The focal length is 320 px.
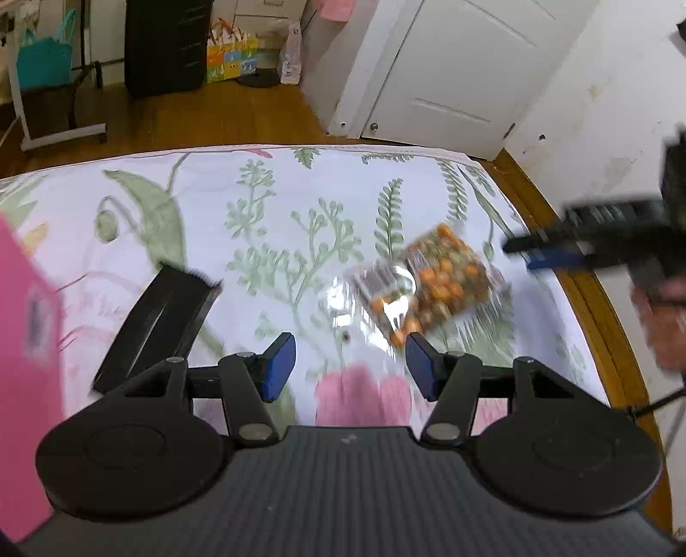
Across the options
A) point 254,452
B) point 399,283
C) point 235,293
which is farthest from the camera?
point 399,283

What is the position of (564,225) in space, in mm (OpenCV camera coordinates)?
(145, -26, 175)

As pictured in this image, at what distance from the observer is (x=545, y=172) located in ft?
4.40

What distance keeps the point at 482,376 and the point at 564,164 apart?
5.270 feet

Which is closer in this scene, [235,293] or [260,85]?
[235,293]

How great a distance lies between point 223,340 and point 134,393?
0.15 metres

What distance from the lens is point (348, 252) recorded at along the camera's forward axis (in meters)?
0.30

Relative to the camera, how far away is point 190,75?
1084 millimetres

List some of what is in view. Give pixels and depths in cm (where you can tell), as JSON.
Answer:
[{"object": "box", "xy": [26, 364]}, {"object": "bag", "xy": [429, 285], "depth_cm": 27.4}, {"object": "black packet", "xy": [159, 317], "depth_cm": 19.7}]

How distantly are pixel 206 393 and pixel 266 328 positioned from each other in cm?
14.4

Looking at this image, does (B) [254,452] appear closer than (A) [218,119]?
Yes

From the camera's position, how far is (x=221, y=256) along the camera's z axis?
25.6 cm

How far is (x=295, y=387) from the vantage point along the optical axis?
213 mm

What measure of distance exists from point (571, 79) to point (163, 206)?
5.579 ft

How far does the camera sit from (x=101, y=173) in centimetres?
27.3

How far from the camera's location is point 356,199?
34.7cm

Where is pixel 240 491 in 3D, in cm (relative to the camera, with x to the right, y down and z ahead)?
(-1.8, 3.9, 4.3)

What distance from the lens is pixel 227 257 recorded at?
25.7 cm
